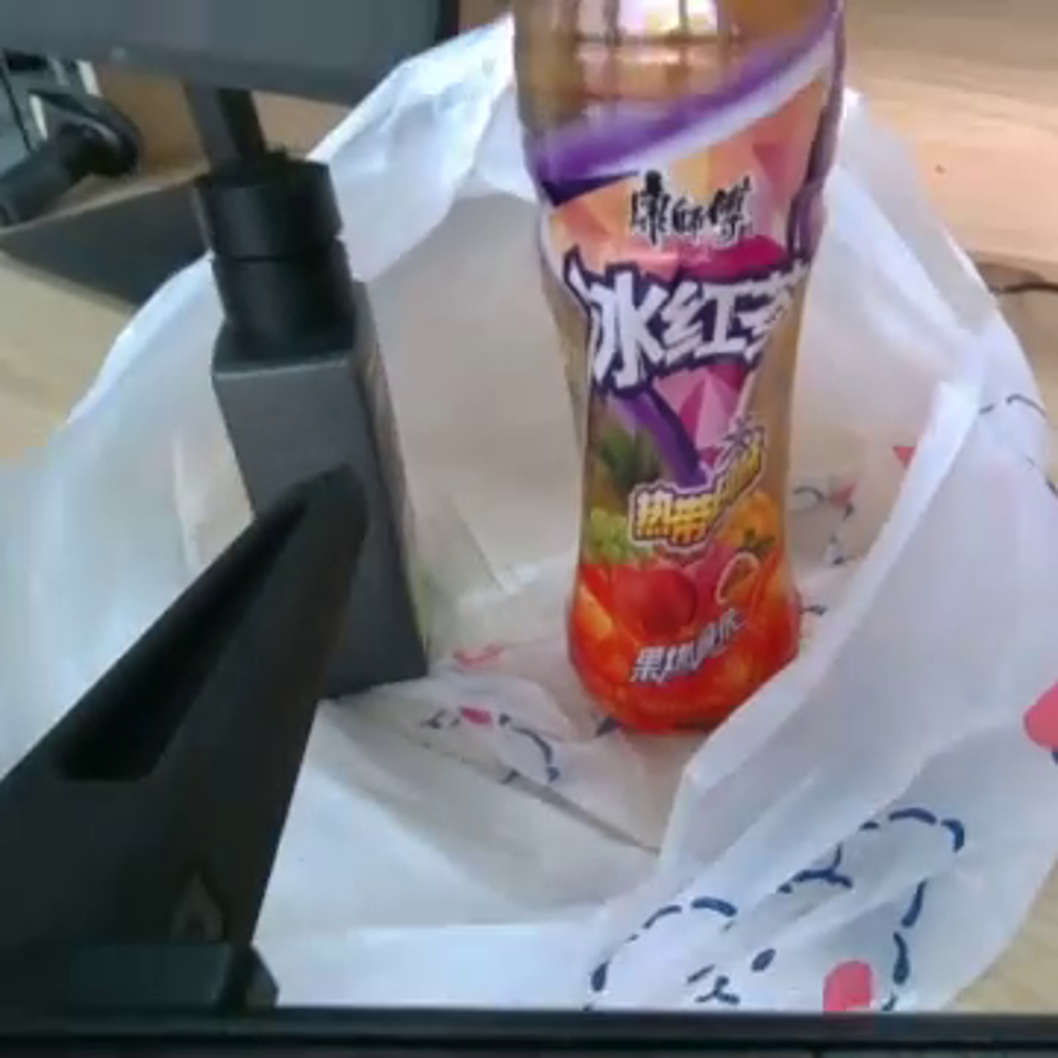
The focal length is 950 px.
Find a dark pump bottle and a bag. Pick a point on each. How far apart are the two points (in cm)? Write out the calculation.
Dark pump bottle: at (301, 380), depth ≈ 21.6 cm
Bag: at (542, 862), depth ≈ 22.3 cm
Gap in the image plane ≈ 12.4 cm
Depth gap = 22.3 − 21.6 = 0.7 cm
Straight-line distance = √(gap in the image plane² + depth gap²) = √(12.4² + 0.7²) = 12.4 cm
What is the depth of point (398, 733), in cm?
26.1
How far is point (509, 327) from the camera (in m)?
0.328
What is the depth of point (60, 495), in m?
0.243
